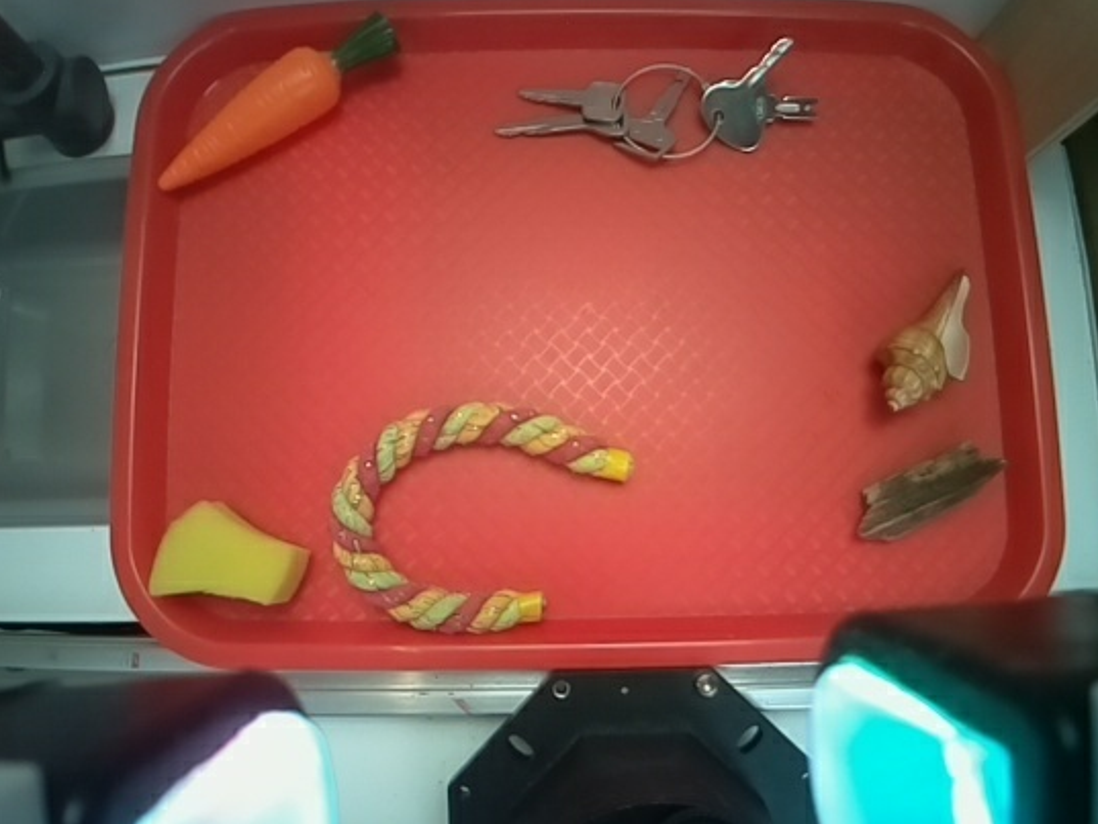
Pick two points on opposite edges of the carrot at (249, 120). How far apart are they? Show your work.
True size ~ 12.9 cm
Endpoints: (159, 178), (394, 28)
Apparent size = sqrt((394 - 159)**2 + (178 - 28)**2) = 279 px
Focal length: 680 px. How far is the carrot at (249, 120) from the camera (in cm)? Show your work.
Depth = focal length * true size / apparent size = 680 * 12.9 / 279 = 31.4 cm
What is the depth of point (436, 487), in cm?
29.6
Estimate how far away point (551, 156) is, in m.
0.313
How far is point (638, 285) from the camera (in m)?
0.307
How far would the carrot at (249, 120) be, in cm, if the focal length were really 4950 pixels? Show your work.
Depth = focal length * true size / apparent size = 4950 * 12.9 / 279 = 228.9 cm
